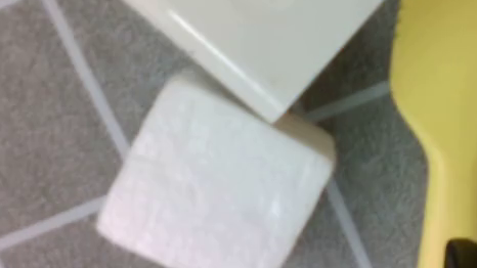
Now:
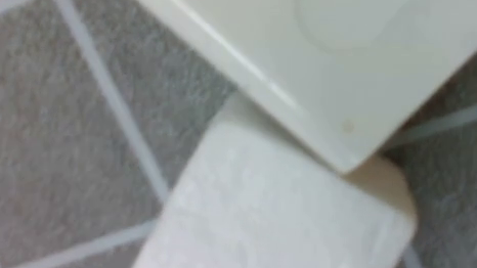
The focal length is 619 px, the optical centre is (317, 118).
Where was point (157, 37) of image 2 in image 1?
[125, 27]
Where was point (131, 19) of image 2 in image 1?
[104, 13]
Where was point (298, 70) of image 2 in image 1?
[231, 34]
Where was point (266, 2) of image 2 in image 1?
out of view
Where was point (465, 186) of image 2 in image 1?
[386, 151]
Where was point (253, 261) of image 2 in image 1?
[201, 198]
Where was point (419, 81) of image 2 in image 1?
[325, 41]
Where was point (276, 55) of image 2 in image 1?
[213, 23]
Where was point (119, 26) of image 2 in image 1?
[93, 19]
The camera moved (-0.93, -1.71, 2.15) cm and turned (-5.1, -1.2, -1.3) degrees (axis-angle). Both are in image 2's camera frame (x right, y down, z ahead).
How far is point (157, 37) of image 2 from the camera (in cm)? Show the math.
Match in image 1: (125, 27)
Lens distortion: small
Corrected for the turn = (125, 27) rotated by (5.1, 1.2, 1.3) degrees = (139, -34)
Disparity in y = -34 - 37 = -71 px
Pixels from centre = -34 - 118 = -152 px
Depth = (focal length * move down - pixels from centre * move ahead) / disparity = (619 * (-1.71) - (-152) * 2.15) / (-71) = (-1058.49 - (-326.8)) / (-71) = -731.69 / (-71) = 10.3 cm
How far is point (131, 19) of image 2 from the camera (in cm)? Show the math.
Match in image 1: (104, 13)
Lens distortion: small
Corrected for the turn = (104, 13) rotated by (5.1, 1.2, 1.3) degrees = (117, -49)
Disparity in y = -49 - 19 = -68 px
Pixels from centre = -49 - 118 = -167 px
Depth = (focal length * move down - pixels from centre * move ahead) / disparity = (619 * (-1.71) - (-167) * 2.15) / (-68) = (-1058.49 - (-359.05)) / (-68) = -699.44 / (-68) = 10.3 cm
